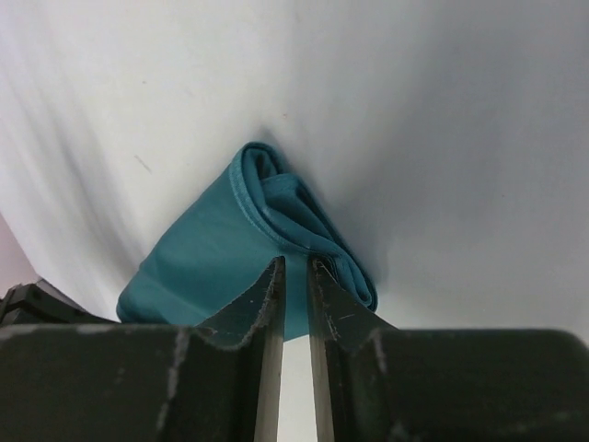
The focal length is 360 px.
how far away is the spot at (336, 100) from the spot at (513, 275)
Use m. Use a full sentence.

A straight line from the spot at (513, 275) to the spot at (336, 100) would be 0.079 m long.

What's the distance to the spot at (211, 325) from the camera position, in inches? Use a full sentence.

Seen from the camera, the spot at (211, 325) lies at a depth of 3.1 in.

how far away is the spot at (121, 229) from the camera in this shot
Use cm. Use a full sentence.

The range from the camera to the spot at (121, 229) is 29.4 cm.

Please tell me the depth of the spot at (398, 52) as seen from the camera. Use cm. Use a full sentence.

The spot at (398, 52) has a depth from the camera of 10.1 cm.

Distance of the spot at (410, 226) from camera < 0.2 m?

Yes.

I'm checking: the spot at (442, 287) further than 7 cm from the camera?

Yes.

